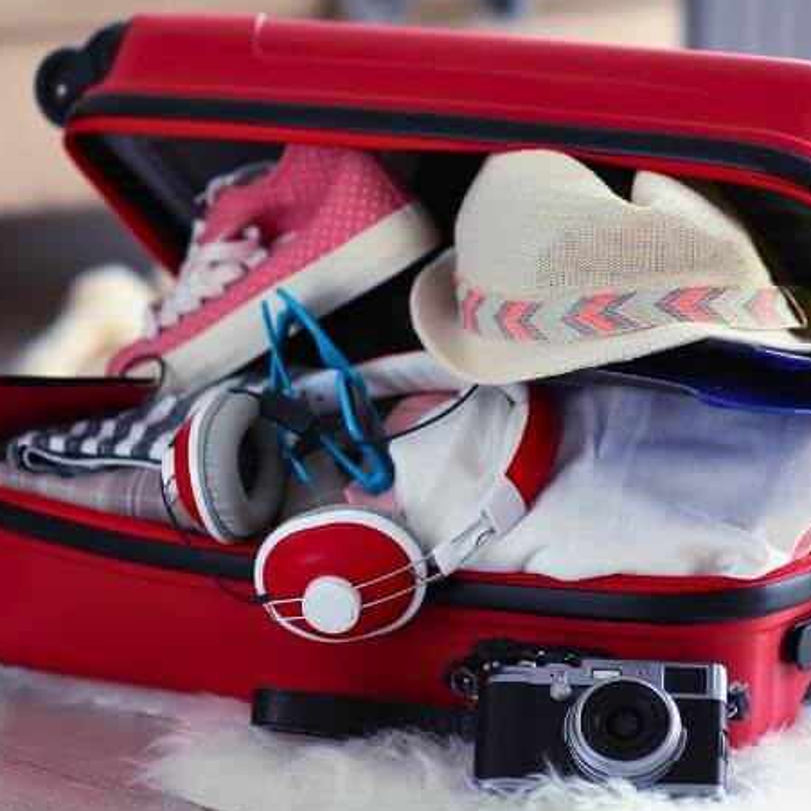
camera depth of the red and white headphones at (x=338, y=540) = 5.8 feet
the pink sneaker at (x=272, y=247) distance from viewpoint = 6.4 feet
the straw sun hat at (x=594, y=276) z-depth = 5.9 feet
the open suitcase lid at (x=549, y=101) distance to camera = 6.0 feet
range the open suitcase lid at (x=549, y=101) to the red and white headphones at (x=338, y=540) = 0.9 feet
